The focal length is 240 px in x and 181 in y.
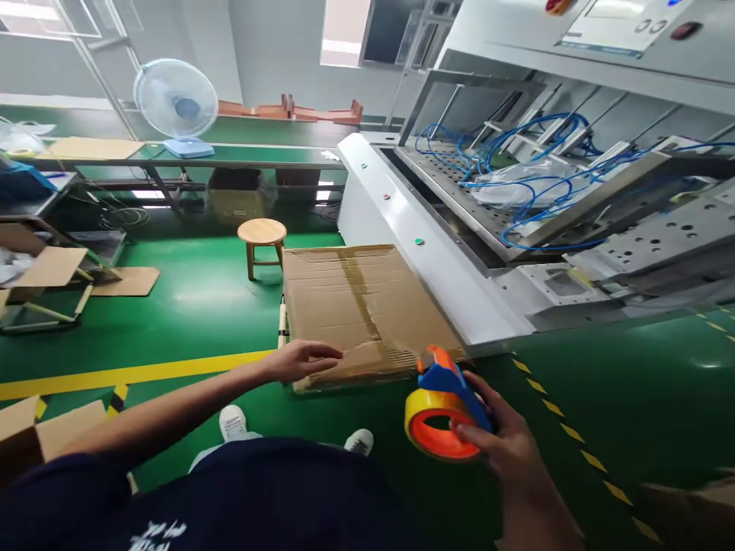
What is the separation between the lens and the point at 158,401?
0.878 feet

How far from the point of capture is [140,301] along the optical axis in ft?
4.82

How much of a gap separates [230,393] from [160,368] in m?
1.22

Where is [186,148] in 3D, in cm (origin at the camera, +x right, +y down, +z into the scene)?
(-108.4, -101.7, 125.9)

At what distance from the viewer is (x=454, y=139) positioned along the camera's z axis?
1.45 metres

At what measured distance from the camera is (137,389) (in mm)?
1055

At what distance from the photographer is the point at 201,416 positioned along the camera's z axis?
0.974 ft

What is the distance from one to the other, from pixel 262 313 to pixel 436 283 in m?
1.33

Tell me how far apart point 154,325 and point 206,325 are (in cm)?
37.8

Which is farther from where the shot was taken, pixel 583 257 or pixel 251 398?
pixel 251 398

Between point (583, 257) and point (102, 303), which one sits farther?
point (102, 303)

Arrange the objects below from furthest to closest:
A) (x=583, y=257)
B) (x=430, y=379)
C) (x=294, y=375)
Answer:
1. (x=583, y=257)
2. (x=294, y=375)
3. (x=430, y=379)

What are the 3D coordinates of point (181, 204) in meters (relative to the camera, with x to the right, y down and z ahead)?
(-1.699, -0.868, 1.920)

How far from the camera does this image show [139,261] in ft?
5.26

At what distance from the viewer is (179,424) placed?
272 mm

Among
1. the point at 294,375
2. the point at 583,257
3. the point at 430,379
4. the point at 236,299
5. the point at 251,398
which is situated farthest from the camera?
the point at 236,299

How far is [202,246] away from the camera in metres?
1.81

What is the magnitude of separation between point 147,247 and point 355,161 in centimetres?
186.8

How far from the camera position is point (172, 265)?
1.66m

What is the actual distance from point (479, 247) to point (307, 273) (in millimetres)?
943

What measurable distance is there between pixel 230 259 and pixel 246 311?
1.986 ft

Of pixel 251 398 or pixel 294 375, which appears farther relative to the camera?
pixel 251 398

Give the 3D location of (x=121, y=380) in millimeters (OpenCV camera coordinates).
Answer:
(-1261, 721, 1024)
